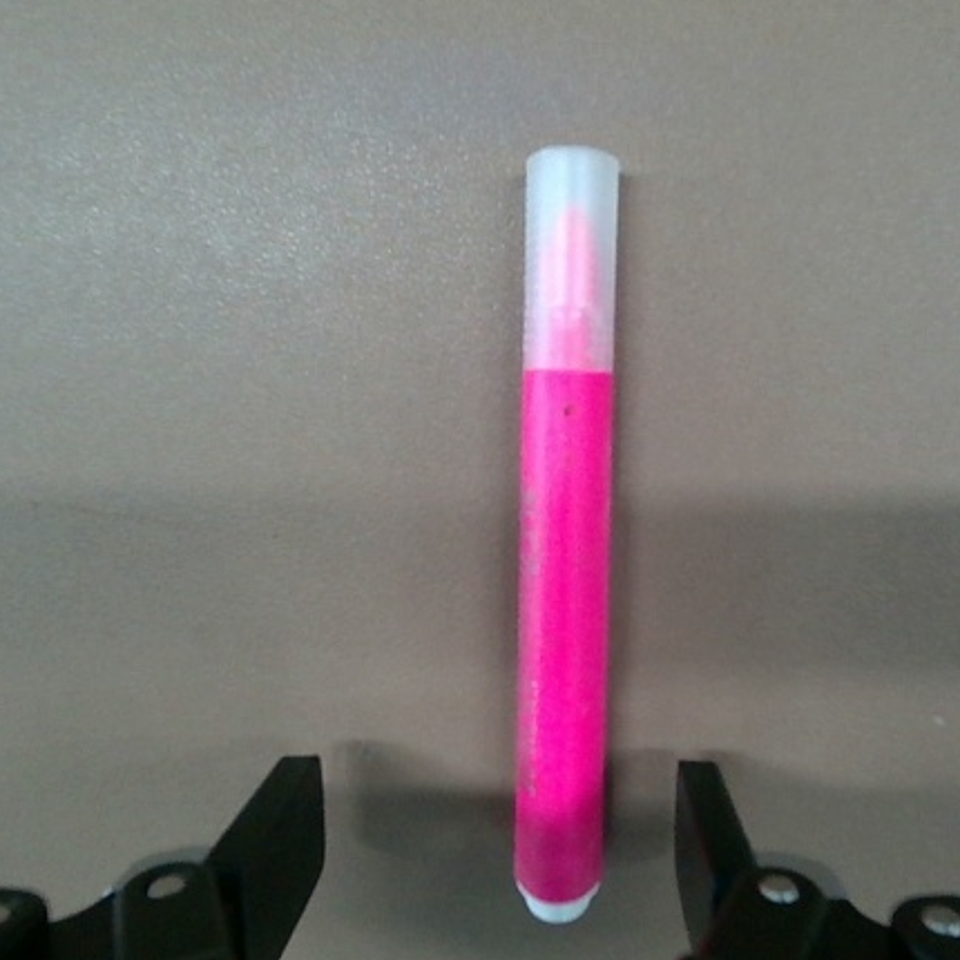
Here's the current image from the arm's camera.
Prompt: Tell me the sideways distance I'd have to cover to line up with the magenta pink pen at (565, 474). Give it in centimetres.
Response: 1.1 cm to the right.

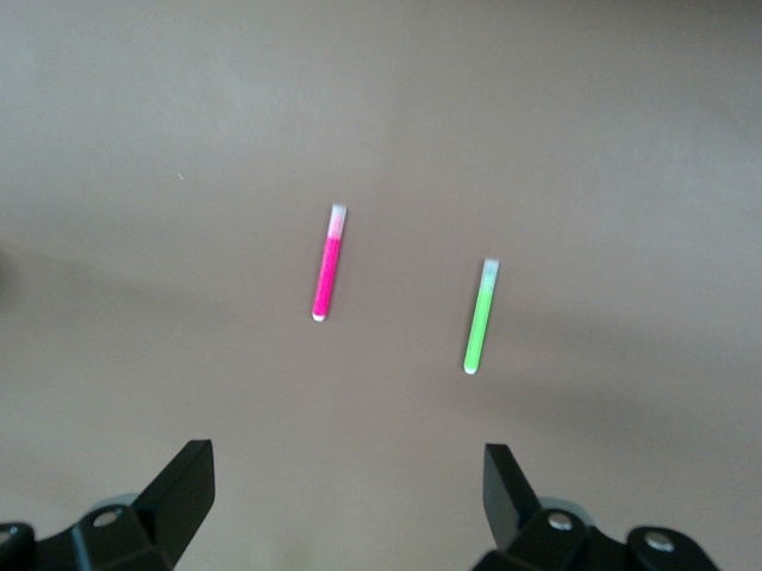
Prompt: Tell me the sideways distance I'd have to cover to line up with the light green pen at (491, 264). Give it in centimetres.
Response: 13.2 cm to the right.

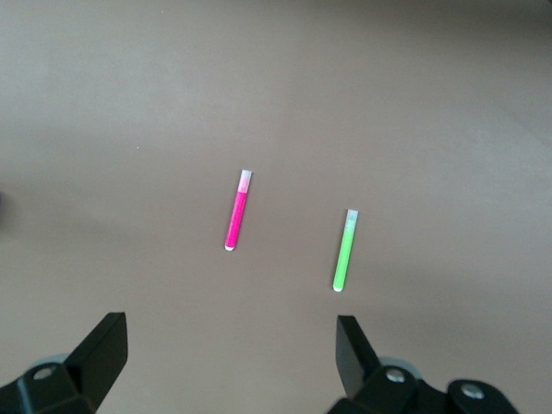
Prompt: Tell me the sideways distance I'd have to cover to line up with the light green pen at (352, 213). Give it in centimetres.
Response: 16.0 cm to the right.

